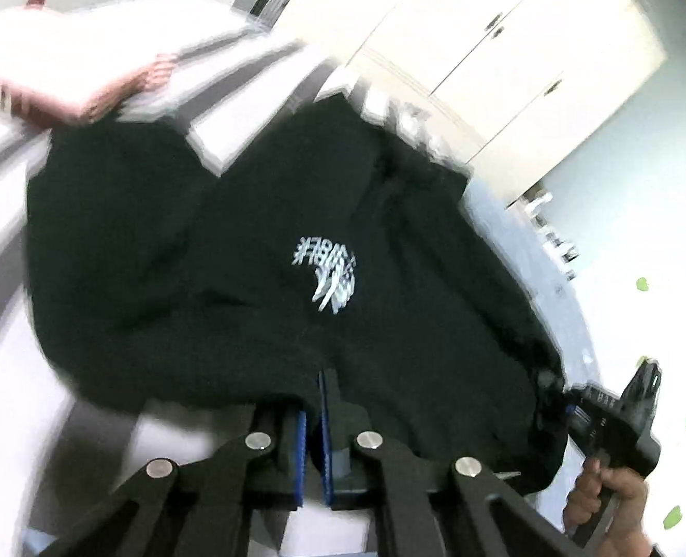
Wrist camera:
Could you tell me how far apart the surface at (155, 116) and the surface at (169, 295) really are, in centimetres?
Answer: Approximately 23.2 centimetres
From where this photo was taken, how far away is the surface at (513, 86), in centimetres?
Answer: Approximately 115.5 centimetres
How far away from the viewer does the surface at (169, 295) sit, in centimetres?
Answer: Approximately 16.2 centimetres
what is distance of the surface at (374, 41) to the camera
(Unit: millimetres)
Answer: Approximately 1120 millimetres
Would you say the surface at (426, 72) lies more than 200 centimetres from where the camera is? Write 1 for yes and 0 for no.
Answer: 0
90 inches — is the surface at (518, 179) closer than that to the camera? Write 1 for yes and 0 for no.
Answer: 1
